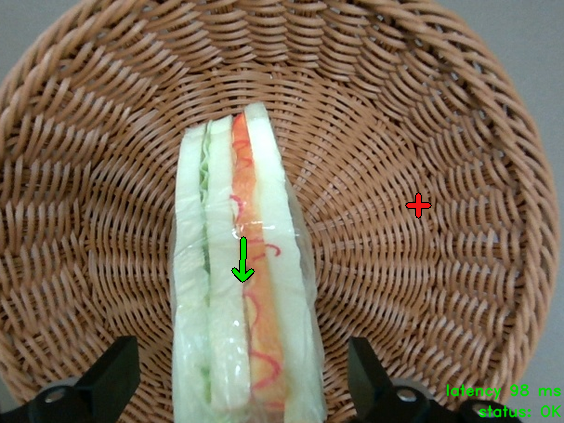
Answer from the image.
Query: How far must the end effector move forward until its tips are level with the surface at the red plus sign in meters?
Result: 0.058 m or so.
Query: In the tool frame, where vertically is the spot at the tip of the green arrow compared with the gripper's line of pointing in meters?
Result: Shift 0.040 m up to line up.
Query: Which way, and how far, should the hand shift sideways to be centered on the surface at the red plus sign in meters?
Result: 0.098 m right, approximately.
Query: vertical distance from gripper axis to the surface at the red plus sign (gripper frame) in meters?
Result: 0.056 m up.
